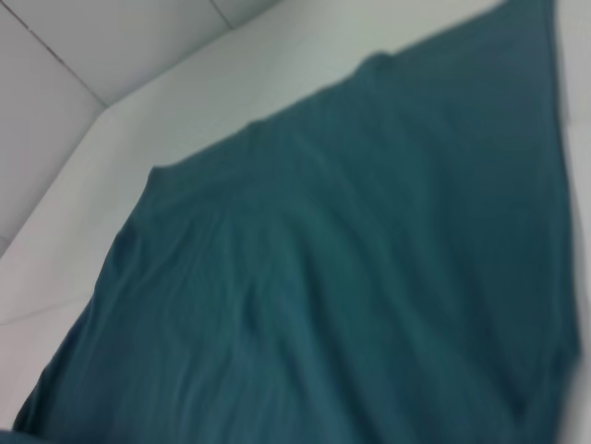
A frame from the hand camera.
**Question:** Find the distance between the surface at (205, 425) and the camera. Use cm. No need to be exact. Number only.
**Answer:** 39

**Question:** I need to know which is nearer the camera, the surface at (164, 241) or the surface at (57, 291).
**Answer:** surface at (164, 241)

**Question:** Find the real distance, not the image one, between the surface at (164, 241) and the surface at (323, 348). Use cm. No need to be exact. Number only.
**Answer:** 31

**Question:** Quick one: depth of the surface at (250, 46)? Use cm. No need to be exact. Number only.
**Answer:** 90

